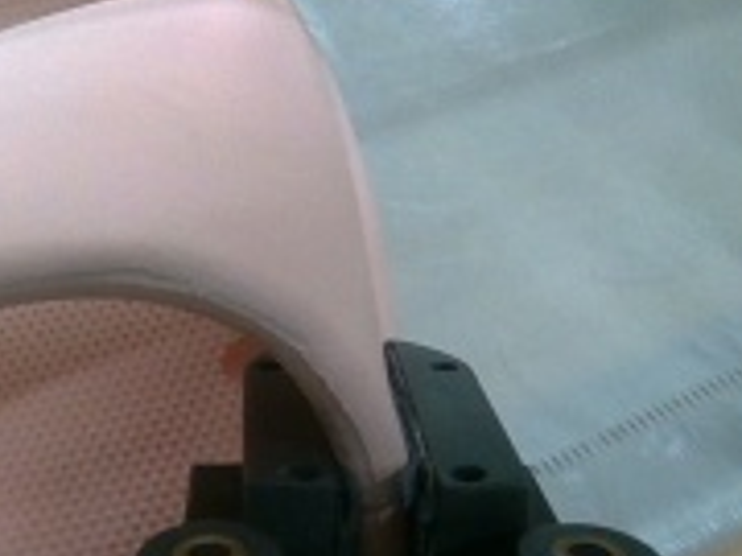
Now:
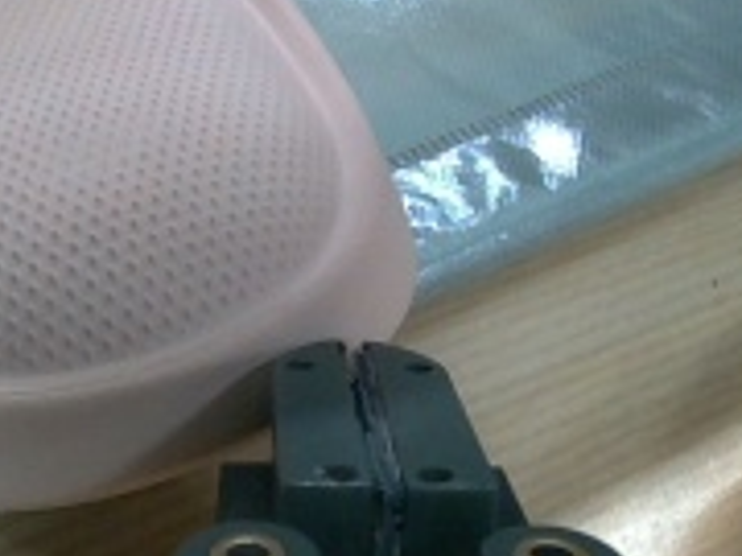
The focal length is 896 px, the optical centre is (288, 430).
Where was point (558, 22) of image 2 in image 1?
[652, 329]
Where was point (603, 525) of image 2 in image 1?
out of view
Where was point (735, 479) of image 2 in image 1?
out of view
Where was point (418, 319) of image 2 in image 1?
out of view
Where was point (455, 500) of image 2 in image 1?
on the gripper
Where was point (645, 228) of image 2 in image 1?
out of view
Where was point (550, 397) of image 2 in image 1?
out of view
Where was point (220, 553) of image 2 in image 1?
on the gripper
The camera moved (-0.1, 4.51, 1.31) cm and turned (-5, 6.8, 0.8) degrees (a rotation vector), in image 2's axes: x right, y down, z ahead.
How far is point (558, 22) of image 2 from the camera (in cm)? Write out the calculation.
Match in image 1: (652, 329)
Lens distortion: small
Without the rotation = (652, 329) rotated by (5, -6.8, -0.8) degrees = (535, 250)
Parallax in y = 250 - 22 = 228 px
Pixels from centre = 250 - 430 = -180 px
Depth = (focal length * move down - pixels from centre * move ahead) / parallax = (896 * 4.51 - (-180) * 1.31) / 228 = (4040.96 - (-235.8)) / 228 = 4276.76 / 228 = 18.8 cm
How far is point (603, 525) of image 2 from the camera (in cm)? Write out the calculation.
Match in image 1: out of view, so can't triangulate
Depth by eye: about 13.1 cm
